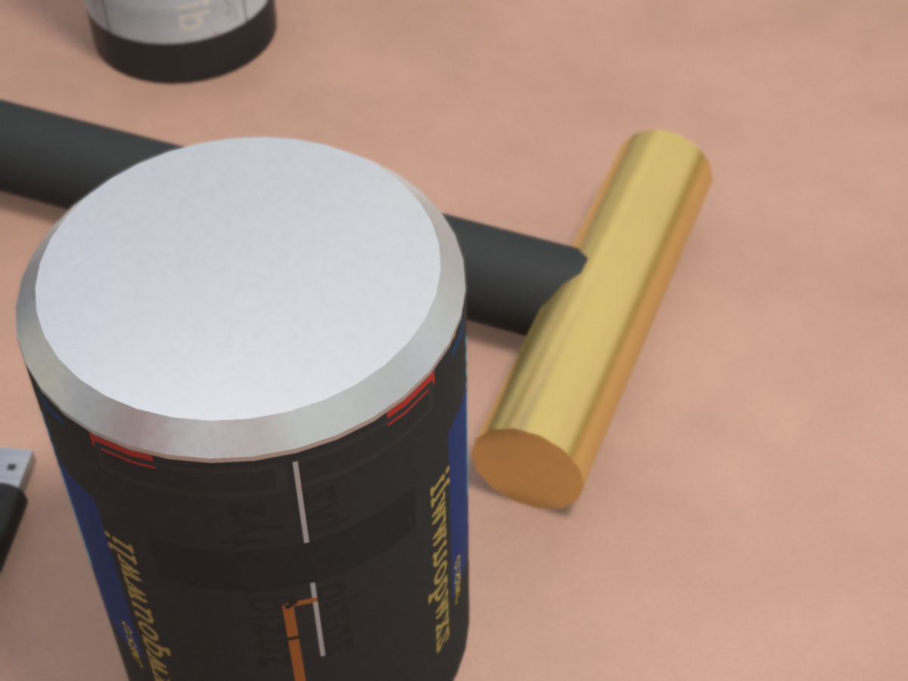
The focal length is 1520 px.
(1) please estimate depth for the can at (261,412)
In inches, please. Round it. Say it as you would aloud.
Solution: nine inches
(2) What depth does the camera see the spot at pixel (44,442) at? In inches, please. Round it. Say it as you would aloud.
Solution: fourteen inches
(3) How much distance separates the camera from the hammer at (508,283)? In inches, please. Round it. Say it as you would aloud.
Solution: fifteen inches
(4) What's the depth of the spot at pixel (116,670) in this frame? In inches, please. Round it. Say it as you would aloud.
Solution: thirteen inches
(5) How much farther from the camera is the spot at pixel (45,680) than the spot at pixel (125,544)? In inches, please. Round it. Say it as you would aloud.
Solution: three inches
(6) How far apart, point to point, are the can at (261,412) and the hammer at (508,283)? In inches, please. Round it. Say it as you would aloud.
Solution: six inches
(7) At what distance from the camera does the spot at pixel (604,356) appear? In inches, please. Round it. Say it as you would aloud.
Solution: fourteen inches
